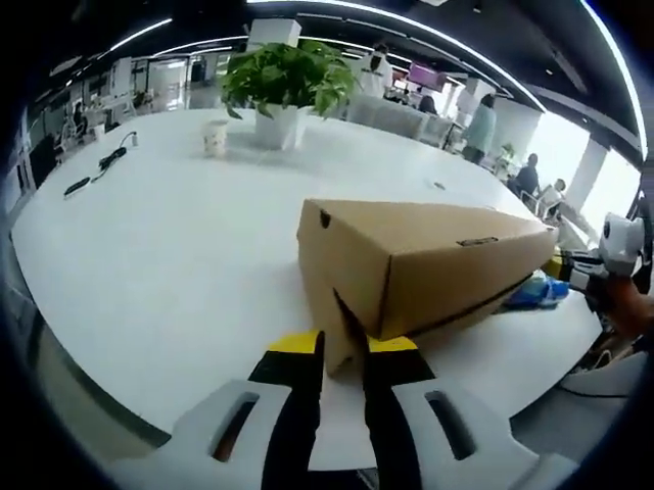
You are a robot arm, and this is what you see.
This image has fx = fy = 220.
Is the white pot at column 279, row 129 nearer to the point the photo was taken from than the small paper cup at column 215, row 136?

nope

Is the separation between the long brown cardboard shoe box at column 423, row 267 and the camera under 50 mm?

nope

Tell me the distance from the camera to the round white bench at column 174, row 255. (in mm) Roughly is fine. Leave out the unit.

225

camera to the point at column 389, row 136 distance pls
(in mm) Roughly is fine. Leave out the unit.

956

What's the distance to the point at column 361, row 316 from the camera position (mm)? Roughly is fine. Leave out the unit.

96

distance camera the point at column 250, row 140
(in mm) Roughly is fine. Leave out the unit.

560

